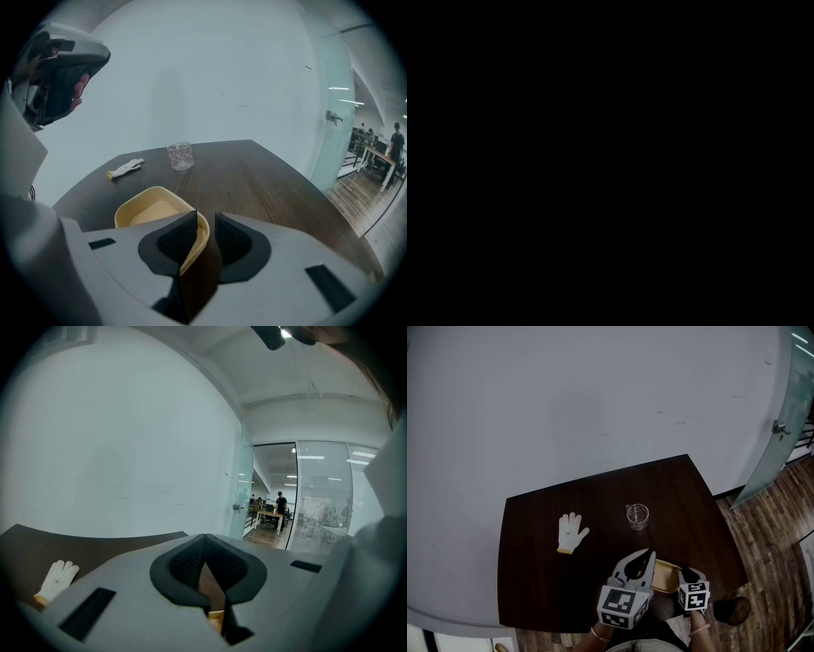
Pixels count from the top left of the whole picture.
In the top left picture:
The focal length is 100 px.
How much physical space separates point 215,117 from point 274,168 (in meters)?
0.514

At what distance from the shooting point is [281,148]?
0.719 m

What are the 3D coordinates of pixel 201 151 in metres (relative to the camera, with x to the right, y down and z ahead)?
(-0.017, -0.074, 0.529)

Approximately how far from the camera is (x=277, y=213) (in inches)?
6.22

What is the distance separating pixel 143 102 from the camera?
0.582 metres

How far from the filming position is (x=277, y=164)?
326 mm

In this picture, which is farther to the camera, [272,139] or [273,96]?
[272,139]

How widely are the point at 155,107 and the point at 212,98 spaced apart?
409mm

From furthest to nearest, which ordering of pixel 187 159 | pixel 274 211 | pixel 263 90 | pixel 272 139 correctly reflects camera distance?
pixel 272 139, pixel 263 90, pixel 187 159, pixel 274 211

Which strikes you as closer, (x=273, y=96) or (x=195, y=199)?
(x=195, y=199)

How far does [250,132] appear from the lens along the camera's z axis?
67.5cm

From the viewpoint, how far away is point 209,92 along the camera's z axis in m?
0.558

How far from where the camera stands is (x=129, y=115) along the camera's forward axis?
0.621 meters

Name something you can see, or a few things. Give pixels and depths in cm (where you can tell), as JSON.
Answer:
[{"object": "shallow yellow container", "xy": [156, 207]}, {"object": "clear glass", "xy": [180, 155]}, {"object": "white glove", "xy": [125, 167], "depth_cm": 42.6}]

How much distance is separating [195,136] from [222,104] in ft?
0.977

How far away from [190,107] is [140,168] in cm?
50.3

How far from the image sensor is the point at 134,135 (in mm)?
696

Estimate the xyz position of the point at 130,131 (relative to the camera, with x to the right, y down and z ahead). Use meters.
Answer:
(-0.622, -0.285, 0.679)
